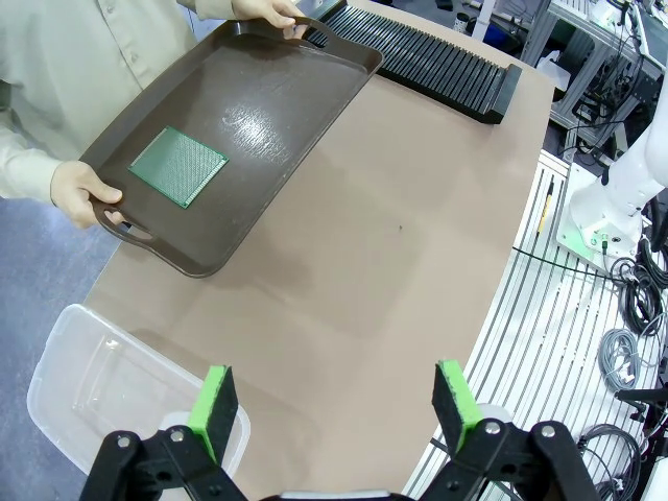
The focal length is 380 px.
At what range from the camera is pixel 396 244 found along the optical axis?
58.9 centimetres

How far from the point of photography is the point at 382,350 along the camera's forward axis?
20.98 inches

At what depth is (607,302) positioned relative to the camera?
0.696m

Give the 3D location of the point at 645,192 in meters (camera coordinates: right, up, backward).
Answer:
(0.601, 0.121, -0.541)

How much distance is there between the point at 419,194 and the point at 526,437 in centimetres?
56.2

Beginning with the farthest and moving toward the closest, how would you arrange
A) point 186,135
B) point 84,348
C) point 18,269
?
point 18,269
point 84,348
point 186,135

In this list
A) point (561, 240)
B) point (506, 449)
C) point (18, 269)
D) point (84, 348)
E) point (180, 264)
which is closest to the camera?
point (506, 449)

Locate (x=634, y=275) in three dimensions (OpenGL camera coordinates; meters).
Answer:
(0.707, -0.046, -0.687)

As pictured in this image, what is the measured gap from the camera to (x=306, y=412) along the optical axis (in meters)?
0.500

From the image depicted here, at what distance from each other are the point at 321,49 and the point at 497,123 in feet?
1.212

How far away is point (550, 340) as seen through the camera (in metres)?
0.670

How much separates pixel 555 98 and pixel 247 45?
1.746 metres

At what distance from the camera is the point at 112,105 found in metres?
0.474

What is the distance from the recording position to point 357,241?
23.21 inches

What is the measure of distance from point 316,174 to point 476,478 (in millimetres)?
590

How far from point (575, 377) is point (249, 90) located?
80.1cm

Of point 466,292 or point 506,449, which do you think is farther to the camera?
point 466,292

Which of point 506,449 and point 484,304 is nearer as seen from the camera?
point 506,449

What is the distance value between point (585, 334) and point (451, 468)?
79.2cm

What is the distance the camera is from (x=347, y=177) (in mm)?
628

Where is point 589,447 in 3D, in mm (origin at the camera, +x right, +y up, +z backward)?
(531, -400, -582)

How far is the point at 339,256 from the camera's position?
58.1 cm

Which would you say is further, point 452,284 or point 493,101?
point 493,101
